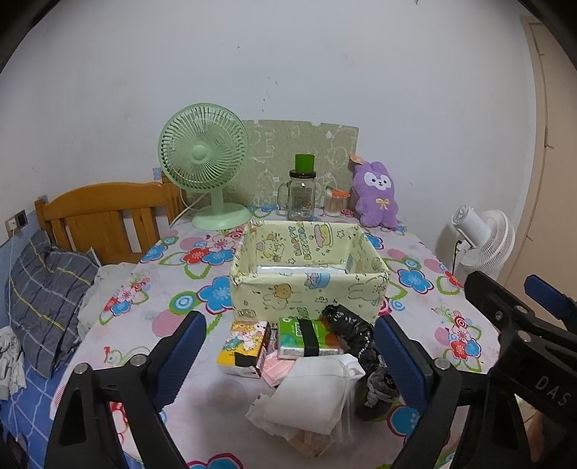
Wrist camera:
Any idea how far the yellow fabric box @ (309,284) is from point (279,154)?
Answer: They're about 53.2 cm apart.
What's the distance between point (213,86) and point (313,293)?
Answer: That's roughly 66.8 cm.
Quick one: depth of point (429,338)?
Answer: 26.9 cm from the camera.
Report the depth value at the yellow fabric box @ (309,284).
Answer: Looks like 25.3 cm.
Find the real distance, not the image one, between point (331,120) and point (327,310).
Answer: 59.6 cm
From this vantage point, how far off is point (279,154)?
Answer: About 68.5 cm.
